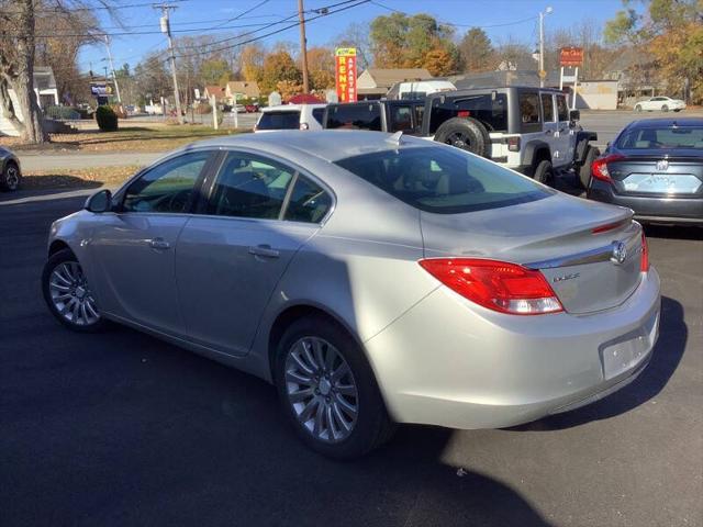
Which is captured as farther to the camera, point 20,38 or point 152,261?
point 20,38

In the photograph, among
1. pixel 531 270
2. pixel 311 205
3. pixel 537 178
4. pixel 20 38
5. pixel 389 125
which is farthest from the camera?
pixel 20 38

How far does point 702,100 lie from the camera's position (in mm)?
63531

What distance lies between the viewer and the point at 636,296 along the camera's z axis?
3322 millimetres

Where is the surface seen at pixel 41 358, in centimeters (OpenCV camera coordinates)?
(-226, 69, 475)

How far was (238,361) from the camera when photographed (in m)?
3.79

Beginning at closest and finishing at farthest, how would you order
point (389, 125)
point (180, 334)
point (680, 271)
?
point (180, 334) < point (680, 271) < point (389, 125)

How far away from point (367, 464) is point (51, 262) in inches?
133

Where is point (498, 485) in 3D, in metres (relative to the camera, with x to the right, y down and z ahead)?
(0.69, 1.05, 3.07)

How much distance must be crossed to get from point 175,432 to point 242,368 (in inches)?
20.0

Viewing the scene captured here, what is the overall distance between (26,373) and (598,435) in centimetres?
369

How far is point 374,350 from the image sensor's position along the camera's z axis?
2.97 m

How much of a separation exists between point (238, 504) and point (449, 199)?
73.2 inches

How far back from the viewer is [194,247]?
388 cm

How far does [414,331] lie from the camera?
2855 mm

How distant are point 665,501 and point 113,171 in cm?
1872

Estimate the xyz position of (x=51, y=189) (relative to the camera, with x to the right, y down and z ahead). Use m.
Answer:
(-7.32, -1.81, 15.90)

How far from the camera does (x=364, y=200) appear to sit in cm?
327

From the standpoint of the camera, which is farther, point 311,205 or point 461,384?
point 311,205

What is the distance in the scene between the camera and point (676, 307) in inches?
218

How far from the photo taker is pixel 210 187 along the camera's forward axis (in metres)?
4.00

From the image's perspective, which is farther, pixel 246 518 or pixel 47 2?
pixel 47 2

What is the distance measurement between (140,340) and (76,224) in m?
1.02
